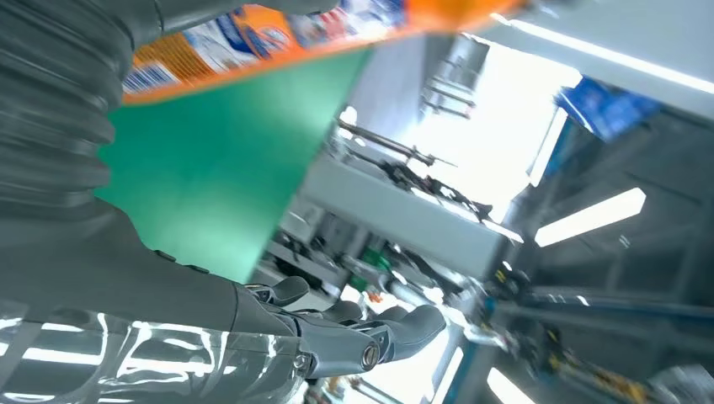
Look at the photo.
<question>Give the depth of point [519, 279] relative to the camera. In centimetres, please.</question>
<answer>171.6 cm</answer>
